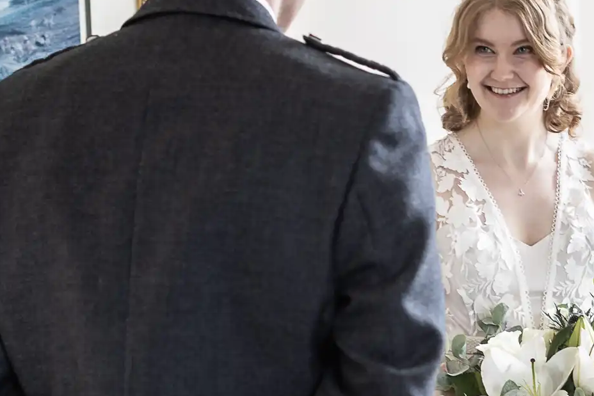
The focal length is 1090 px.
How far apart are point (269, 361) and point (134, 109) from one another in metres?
0.28

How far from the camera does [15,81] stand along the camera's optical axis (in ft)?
3.84

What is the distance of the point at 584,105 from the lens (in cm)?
263

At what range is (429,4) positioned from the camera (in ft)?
7.91

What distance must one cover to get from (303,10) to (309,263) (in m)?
1.36

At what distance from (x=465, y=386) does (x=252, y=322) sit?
2.45ft

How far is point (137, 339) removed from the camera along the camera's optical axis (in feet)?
3.55

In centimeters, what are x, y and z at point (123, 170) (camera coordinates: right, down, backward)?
(-17, -3, -109)

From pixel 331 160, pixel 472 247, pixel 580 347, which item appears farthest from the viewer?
pixel 472 247

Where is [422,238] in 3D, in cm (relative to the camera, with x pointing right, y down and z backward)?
(12, 4, -105)

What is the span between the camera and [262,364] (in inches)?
42.9

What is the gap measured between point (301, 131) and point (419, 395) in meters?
0.28

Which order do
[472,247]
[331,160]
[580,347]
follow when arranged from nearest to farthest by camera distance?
1. [331,160]
2. [580,347]
3. [472,247]

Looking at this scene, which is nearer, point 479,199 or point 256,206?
point 256,206

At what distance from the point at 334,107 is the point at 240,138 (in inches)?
3.7

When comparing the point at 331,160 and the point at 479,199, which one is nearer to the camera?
the point at 331,160

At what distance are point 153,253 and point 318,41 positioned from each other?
0.27 meters

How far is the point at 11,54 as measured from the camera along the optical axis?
2.19 metres

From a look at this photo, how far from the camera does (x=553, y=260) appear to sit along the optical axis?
6.64 feet

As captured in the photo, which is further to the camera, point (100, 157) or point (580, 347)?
point (580, 347)

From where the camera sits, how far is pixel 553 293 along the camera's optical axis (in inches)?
78.8

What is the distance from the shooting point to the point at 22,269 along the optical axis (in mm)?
1146

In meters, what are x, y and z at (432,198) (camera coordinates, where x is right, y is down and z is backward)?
(0.14, 0.00, -1.10)
